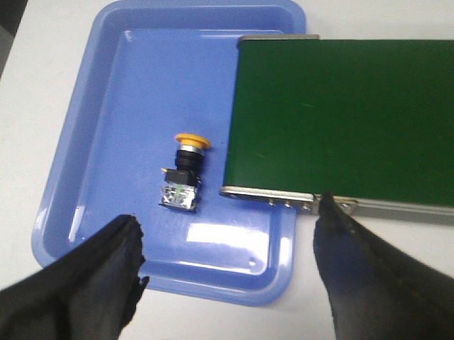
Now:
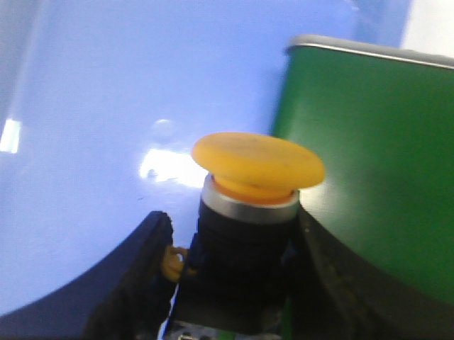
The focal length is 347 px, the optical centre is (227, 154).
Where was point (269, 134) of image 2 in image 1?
[237, 86]
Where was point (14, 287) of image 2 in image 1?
[100, 204]
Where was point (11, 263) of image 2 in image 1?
[100, 191]
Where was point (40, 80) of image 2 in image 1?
[119, 92]
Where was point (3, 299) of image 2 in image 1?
[93, 212]
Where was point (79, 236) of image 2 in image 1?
[139, 171]
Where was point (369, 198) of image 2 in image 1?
[285, 101]
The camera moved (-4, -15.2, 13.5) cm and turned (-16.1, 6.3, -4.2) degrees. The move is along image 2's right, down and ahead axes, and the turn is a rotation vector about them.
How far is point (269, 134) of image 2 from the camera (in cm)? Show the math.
In image 1: (237, 86)
Lens distortion: small
With the camera's turn undone = (237, 86) rotated by (16.1, -6.3, 4.2) degrees = (207, -25)
Disparity in y = -25 - 134 = -159 px
Pixels from centre = -25 - 154 = -179 px
Depth = (focal length * move down - pixels from centre * move ahead) / disparity = (347 * (-15.2) - (-179) * 13.5) / (-159) = (-5274.4 - (-2416.5)) / (-159) = -2857.9 / (-159) = 18.0 cm
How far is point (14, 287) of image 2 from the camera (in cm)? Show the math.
In image 1: (100, 204)
Lens distortion: small
With the camera's turn undone = (100, 204) rotated by (16.1, -6.3, 4.2) degrees = (54, 94)
Disparity in y = 94 - 287 = -193 px
Pixels from centre = 94 - 154 = -60 px
Depth = (focal length * move down - pixels from centre * move ahead) / disparity = (347 * (-15.2) - (-60) * 13.5) / (-193) = (-5274.4 - (-810)) / (-193) = -4464.4 / (-193) = 23.1 cm
